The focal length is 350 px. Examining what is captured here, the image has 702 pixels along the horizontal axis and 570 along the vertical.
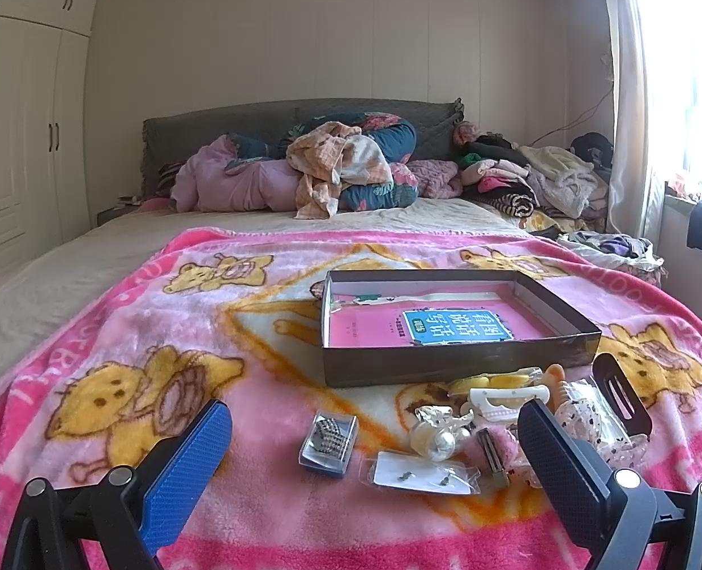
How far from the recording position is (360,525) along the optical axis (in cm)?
17.8

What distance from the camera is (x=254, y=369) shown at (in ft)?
1.084

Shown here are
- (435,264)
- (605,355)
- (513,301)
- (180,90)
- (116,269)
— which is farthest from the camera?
(180,90)

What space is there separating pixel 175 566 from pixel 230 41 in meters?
2.752

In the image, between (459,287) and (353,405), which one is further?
(459,287)

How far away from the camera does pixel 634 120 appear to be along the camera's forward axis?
125.9 cm

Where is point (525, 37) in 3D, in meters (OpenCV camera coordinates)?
(1.286, -1.943, 1.924)

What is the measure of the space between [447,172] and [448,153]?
1.226 feet

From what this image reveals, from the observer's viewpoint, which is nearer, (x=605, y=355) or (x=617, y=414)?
(x=617, y=414)

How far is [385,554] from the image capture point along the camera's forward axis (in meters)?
0.158

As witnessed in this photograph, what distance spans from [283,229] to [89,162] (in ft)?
7.901

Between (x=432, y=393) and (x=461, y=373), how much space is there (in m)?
0.038

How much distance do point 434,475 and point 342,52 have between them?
8.296 ft

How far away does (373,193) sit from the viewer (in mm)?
1337

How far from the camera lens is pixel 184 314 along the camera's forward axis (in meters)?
0.450

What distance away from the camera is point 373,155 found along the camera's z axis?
4.336ft

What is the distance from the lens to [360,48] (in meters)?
2.021

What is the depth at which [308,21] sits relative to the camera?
1.929 metres

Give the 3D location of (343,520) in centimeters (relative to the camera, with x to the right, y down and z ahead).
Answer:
(-0.7, 14.6, 18.2)

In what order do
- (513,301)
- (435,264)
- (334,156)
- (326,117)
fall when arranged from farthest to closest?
(326,117) → (334,156) → (435,264) → (513,301)

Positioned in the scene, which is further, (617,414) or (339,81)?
(339,81)

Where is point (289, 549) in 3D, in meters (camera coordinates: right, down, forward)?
(-0.040, 0.157, 0.163)

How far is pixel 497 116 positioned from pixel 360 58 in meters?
1.060
